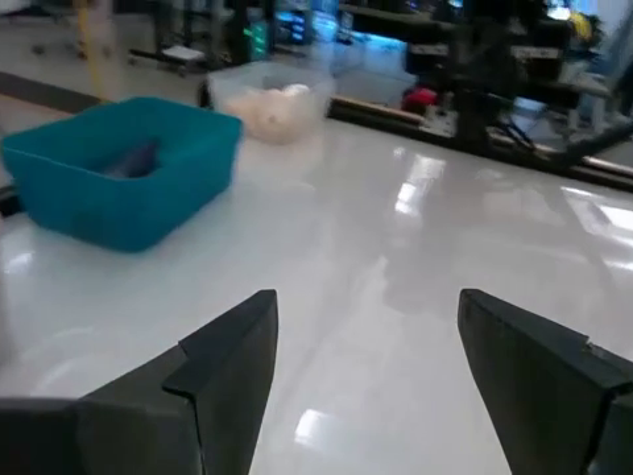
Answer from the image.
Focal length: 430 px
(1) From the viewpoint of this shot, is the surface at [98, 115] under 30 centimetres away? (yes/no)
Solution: No.
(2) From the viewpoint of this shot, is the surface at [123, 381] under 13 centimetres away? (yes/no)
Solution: Yes.
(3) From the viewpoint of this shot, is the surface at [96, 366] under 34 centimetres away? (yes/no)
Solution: Yes.
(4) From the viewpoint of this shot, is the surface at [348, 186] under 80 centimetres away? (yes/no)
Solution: Yes.
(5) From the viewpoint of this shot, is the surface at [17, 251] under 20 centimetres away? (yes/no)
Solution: No.
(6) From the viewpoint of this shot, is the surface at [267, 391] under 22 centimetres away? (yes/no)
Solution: Yes.
